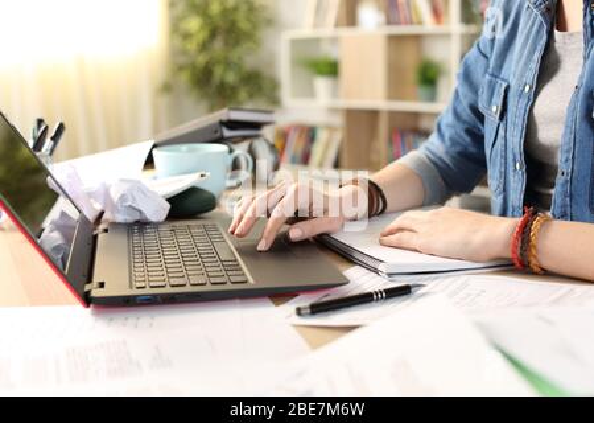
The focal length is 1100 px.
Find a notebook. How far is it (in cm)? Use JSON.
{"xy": [390, 257], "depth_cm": 125.5}
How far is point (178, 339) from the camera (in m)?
1.07
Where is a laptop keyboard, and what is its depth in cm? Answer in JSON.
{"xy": [182, 257], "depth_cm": 127.0}
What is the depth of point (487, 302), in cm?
114.7
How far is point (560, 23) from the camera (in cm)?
151.0
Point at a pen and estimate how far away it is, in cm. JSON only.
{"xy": [357, 300], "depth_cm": 114.1}
